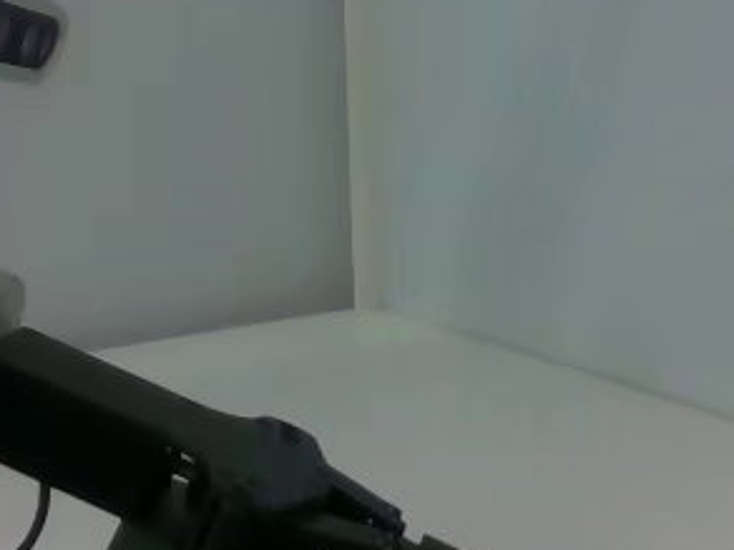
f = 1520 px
<question>Looking at this photo, is the surface at 51,420 farther from the camera than the surface at 692,254?
A: No B: Yes</question>
<answer>A</answer>
<question>the surface at 395,212 or the surface at 217,511 nearer to camera
A: the surface at 217,511 B: the surface at 395,212</question>
<answer>A</answer>
<question>depth of the surface at 184,350
A: 606 mm B: 911 mm</question>
<answer>B</answer>
<question>How far away does the surface at 614,141 sit from the point where this was shot?
A: 1455 mm B: 790 mm</question>
<answer>B</answer>
<question>distance from camera to the surface at 624,420?
A: 498 mm B: 322 mm C: 208 mm D: 769 mm</question>
<answer>D</answer>
<question>What's the as-the-crow-flies distance from the surface at 217,511 to the surface at 184,350?
A: 520 mm B: 353 mm</question>
<answer>A</answer>
